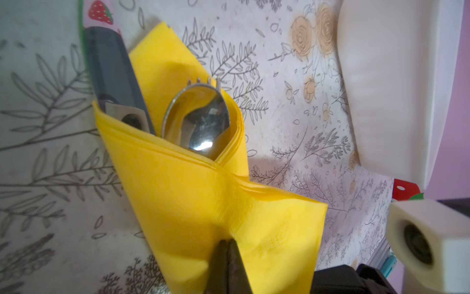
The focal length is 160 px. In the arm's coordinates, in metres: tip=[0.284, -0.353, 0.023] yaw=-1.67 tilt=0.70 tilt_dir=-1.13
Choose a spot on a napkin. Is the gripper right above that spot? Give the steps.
Napkin: pixel (198, 203)
Going straight down, the gripper lands at: (213, 237)
Offset right in the picture ≈ -0.018 m
Offset up in the picture ≈ 0.032 m
Picture right, in the arm's axes = (cos(yaw), sin(yaw)) = (cos(-1.67), sin(-1.67)) = (-0.099, -0.995)
Picture up, in the arm's axes = (-sin(yaw), cos(yaw)) = (0.995, -0.099)
Move = offset right × picture right + offset up × picture up = -0.018 × (-0.099, -0.995) + 0.032 × (0.995, -0.099) = (0.034, 0.015) m
Target = tip + move = (0.284, -0.353) + (0.034, 0.015) = (0.318, -0.338) m
Distance to move = √(0.034² + 0.015²) = 0.037 m
Lined up (within 0.02 m)? 0.037 ≥ 0.02, so no
